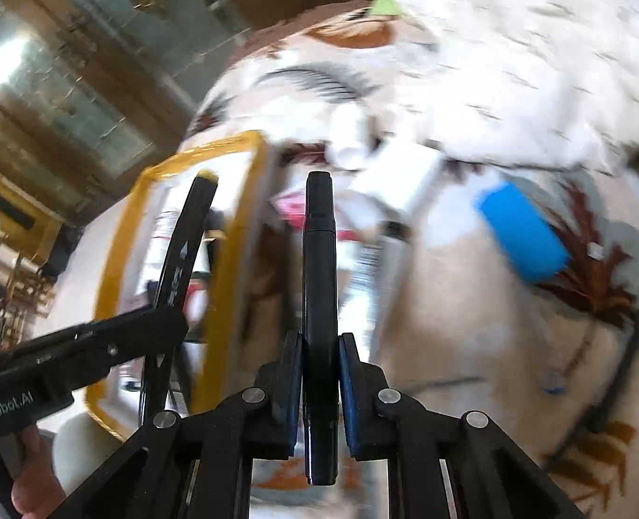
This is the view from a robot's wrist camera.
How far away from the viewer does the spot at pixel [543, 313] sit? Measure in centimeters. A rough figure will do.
13 cm.
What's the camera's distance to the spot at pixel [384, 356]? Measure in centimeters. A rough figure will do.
16 cm.
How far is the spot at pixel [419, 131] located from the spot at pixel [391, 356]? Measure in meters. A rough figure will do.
0.16 m.
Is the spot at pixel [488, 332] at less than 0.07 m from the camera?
No.
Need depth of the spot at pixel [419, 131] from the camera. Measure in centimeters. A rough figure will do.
20 cm.
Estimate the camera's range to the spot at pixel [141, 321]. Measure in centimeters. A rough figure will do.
11 cm.
